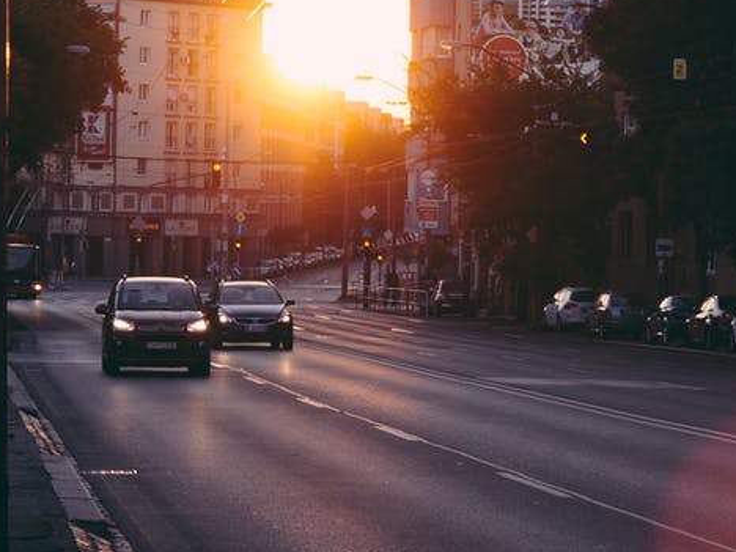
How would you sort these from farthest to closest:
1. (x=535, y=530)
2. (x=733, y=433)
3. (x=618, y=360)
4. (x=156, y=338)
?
(x=618, y=360)
(x=156, y=338)
(x=733, y=433)
(x=535, y=530)

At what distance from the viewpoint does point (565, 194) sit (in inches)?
3061

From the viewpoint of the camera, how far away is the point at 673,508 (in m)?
16.2

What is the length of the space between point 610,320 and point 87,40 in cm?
1834

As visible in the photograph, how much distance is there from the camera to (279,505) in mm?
16646

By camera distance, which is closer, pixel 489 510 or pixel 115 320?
pixel 489 510

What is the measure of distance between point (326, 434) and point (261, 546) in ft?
31.2

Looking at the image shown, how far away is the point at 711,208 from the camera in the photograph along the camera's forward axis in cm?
5523

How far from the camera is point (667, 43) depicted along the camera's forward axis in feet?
192

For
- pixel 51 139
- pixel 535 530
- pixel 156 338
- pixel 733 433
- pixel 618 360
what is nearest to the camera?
pixel 535 530

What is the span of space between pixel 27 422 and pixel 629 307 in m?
42.8

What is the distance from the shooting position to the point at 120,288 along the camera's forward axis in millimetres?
36685

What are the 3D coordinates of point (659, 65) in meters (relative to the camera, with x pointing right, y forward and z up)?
(7.55, 59.02, 5.47)

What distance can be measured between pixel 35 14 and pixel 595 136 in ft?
61.7

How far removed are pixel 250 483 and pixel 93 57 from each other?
181 ft

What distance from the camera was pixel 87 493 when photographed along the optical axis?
55.7ft

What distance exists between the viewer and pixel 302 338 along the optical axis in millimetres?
56179

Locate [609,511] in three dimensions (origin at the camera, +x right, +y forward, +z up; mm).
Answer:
(1695, 16014, -1660)

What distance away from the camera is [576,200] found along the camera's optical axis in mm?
77834

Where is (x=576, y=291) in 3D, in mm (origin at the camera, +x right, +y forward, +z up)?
(6714, 73576, -506)

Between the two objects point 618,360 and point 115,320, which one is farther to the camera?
point 618,360

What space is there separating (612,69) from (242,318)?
724 inches
